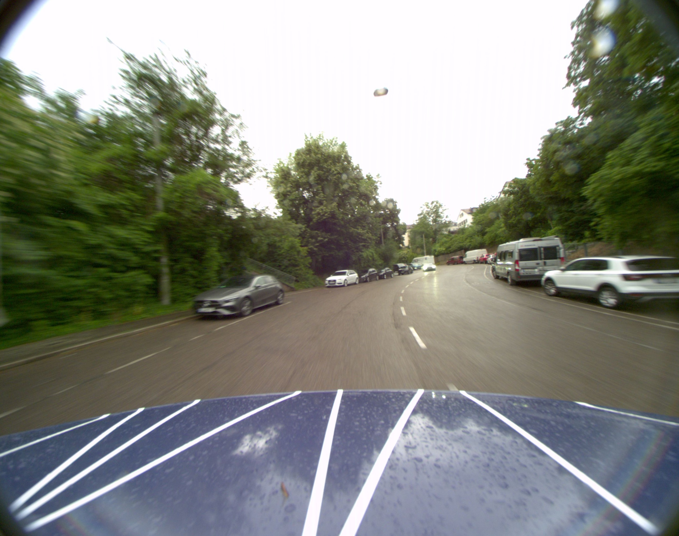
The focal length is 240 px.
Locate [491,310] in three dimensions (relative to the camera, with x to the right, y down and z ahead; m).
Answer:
(5.21, 1.38, 8.26)

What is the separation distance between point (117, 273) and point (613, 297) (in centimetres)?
1536

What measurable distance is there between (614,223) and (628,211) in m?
1.78

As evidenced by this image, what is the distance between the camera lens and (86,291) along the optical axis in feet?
23.4

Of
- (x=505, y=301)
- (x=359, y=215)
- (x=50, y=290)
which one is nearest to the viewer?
(x=50, y=290)

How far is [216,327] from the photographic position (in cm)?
741

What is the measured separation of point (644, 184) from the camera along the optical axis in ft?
23.5

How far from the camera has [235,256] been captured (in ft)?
47.1

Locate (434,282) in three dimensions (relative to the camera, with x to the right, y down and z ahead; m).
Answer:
(7.36, 0.91, 18.81)

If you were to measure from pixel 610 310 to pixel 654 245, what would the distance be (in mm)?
4690

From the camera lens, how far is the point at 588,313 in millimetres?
7216

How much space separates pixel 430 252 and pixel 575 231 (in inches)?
2460

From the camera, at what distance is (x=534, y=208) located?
25.8m

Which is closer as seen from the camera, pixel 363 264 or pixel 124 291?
pixel 124 291

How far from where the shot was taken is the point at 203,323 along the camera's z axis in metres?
8.13

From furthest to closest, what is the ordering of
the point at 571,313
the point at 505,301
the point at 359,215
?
the point at 359,215, the point at 505,301, the point at 571,313

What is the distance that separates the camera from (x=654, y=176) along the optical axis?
720cm

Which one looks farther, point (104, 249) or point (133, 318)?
point (133, 318)

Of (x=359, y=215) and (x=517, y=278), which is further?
(x=359, y=215)

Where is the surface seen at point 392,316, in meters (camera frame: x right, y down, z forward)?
(1.70, 1.51, 7.91)

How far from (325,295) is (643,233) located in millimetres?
13929

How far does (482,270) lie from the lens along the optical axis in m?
25.4

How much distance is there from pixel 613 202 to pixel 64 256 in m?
17.0
